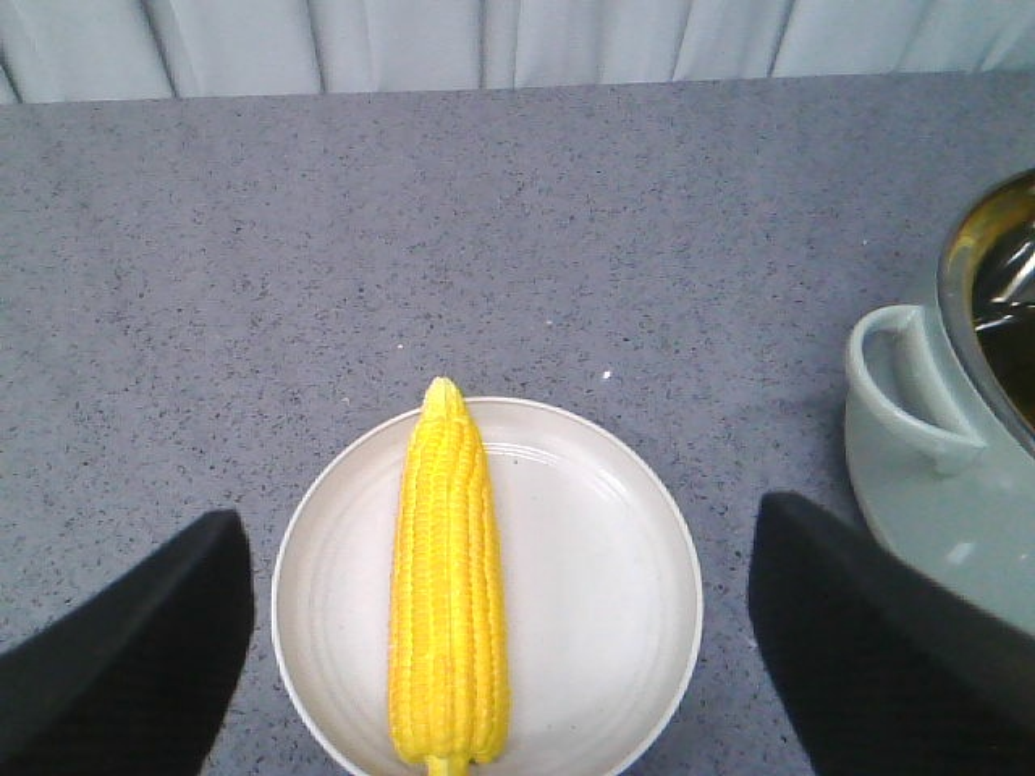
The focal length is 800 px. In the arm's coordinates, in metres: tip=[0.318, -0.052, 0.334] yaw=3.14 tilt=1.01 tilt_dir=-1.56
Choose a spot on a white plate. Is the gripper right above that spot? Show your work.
White plate: at (599, 548)
Going straight down, the gripper lands: below the picture
Offset right in the picture ≈ 0.052 m
Offset up in the picture ≈ 0.110 m
Picture right, in the arm's axes = (cos(yaw), sin(yaw)) = (cos(3.14), sin(3.14)) = (-1.000, 0.002)
Picture up, in the arm's axes = (-sin(yaw), cos(yaw)) = (-0.002, -1.000)
Move = offset right * picture right + offset up * picture up = 0.052 * (-1.000, 0.002) + 0.110 * (-0.002, -1.000) = (-0.052, -0.110) m
Goal = tip + move = (0.318, -0.052) + (-0.052, -0.110) = (0.266, -0.162) m
Length of the move = sqrt((-0.052)^2 + (-0.110)^2) = 0.122 m
Lined up (within 0.02 m)? 0.122 >= 0.02, so no
